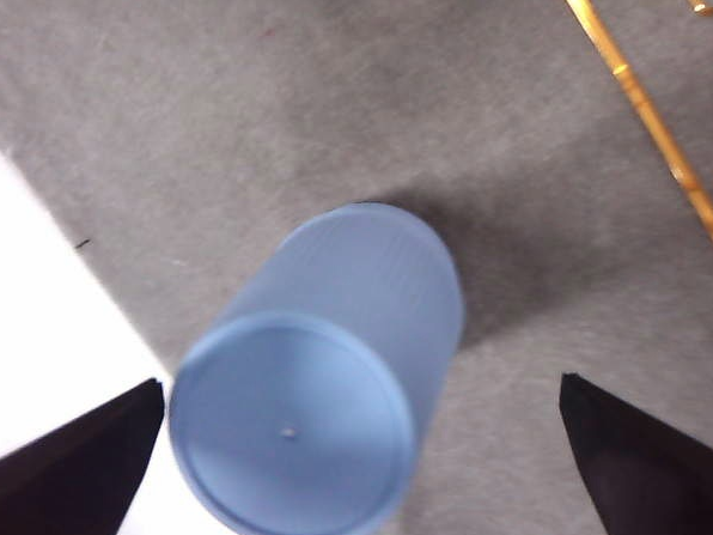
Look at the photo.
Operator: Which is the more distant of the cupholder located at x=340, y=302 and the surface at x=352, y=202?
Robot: the surface at x=352, y=202
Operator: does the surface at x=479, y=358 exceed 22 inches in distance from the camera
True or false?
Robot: false
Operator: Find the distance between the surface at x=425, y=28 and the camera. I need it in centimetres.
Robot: about 23.8 centimetres
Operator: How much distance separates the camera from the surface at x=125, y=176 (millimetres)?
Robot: about 269 millimetres
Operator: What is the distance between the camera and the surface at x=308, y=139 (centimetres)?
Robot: about 25.4 centimetres
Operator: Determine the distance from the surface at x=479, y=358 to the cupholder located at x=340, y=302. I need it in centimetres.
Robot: about 15.1 centimetres
